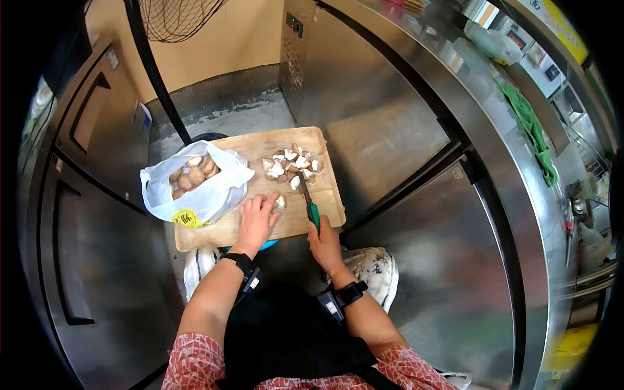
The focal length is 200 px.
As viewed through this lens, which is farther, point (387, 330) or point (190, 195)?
point (190, 195)

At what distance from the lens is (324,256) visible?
388 mm

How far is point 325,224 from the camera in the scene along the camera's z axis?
429 mm

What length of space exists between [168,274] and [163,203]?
555mm

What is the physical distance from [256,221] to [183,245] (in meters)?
0.236

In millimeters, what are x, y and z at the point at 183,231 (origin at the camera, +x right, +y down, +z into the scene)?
(-374, 86, 449)

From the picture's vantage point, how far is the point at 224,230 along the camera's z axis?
0.474 metres

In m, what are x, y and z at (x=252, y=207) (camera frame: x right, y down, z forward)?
(-0.162, 0.019, 0.458)

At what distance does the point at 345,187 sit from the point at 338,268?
311 mm

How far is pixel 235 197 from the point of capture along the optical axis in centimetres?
47.8

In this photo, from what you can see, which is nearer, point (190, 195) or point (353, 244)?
point (190, 195)

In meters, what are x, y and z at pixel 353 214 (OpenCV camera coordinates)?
(0.110, 0.049, 0.652)

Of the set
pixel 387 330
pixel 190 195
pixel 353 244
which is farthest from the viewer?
pixel 353 244

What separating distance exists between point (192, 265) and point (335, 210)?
388mm

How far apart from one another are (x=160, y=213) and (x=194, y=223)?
0.336 feet

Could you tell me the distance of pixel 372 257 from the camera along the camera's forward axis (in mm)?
431

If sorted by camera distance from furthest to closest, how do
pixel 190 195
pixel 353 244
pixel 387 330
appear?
pixel 353 244 > pixel 190 195 > pixel 387 330

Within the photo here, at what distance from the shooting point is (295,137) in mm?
607

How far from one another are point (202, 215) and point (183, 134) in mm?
420

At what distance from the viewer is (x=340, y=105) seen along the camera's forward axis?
0.749 metres

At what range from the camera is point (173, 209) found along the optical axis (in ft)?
1.258

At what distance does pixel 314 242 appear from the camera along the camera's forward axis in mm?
405
